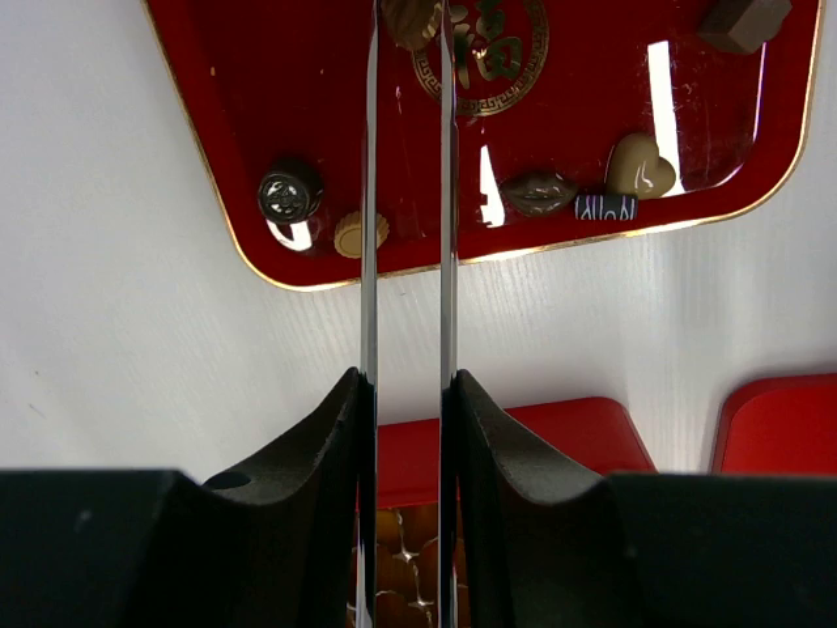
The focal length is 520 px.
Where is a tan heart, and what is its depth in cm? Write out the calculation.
Position in the image: (641, 166)
Endpoints: (609, 159), (675, 172)
Span in the image = sqrt((675 - 609)^2 + (172 - 159)^2) = 67 px
Real span: about 2.8 cm
Distance from the camera = focal length * real span / span in the image = 520 * 2.8 / 67 = 21.7 cm
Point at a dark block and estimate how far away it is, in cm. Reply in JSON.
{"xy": [742, 20], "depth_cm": 17.8}
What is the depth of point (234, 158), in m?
0.225
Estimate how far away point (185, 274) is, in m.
0.259
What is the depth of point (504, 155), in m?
0.223
